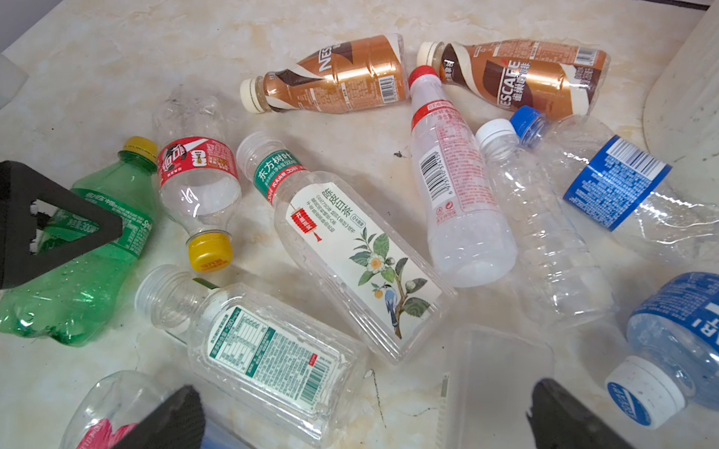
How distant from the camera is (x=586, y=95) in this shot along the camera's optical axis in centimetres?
26.7

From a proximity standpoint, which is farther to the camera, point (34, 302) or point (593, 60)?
point (593, 60)

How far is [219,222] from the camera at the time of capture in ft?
0.93

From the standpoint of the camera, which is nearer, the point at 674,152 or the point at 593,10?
the point at 674,152

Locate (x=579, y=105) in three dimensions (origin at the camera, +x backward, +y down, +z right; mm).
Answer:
(-273, -93, 182)

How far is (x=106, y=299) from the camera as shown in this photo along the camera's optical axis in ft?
0.88

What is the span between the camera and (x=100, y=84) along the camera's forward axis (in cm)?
39.6

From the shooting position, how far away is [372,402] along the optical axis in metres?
0.24

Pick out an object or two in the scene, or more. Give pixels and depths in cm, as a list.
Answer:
- blue-labelled bottles (714, 338): 18.2 cm

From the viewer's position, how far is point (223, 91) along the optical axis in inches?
14.79

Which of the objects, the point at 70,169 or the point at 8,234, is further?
the point at 70,169

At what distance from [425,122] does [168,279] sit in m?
0.23

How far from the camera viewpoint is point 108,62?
411 mm

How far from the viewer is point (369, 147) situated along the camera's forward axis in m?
0.33

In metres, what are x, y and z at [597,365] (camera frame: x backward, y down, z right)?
(-0.238, 0.091, 0.166)

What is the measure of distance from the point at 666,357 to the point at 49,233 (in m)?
0.41

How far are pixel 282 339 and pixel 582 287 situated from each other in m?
0.18

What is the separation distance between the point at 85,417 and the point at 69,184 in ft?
0.77
